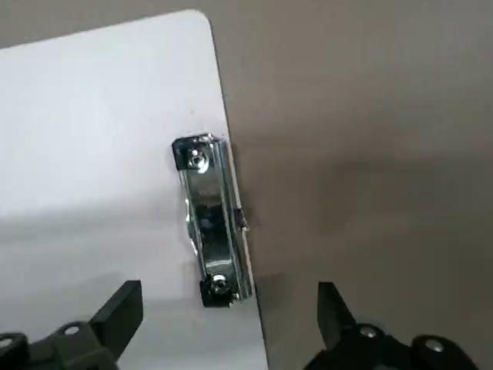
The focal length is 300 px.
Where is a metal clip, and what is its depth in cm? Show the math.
Position in the image: (216, 225)
Edges: (198, 135), (233, 302)
Apparent size = √((233 - 198)² + (302 - 135)²) = 171 px
Actual size ≈ 9.2 cm
Depth = focal length · actual size / apparent size = 300 · 9.2 / 171 = 16.1 cm
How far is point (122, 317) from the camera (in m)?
0.119
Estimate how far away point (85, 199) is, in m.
0.170
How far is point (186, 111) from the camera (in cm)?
15.8
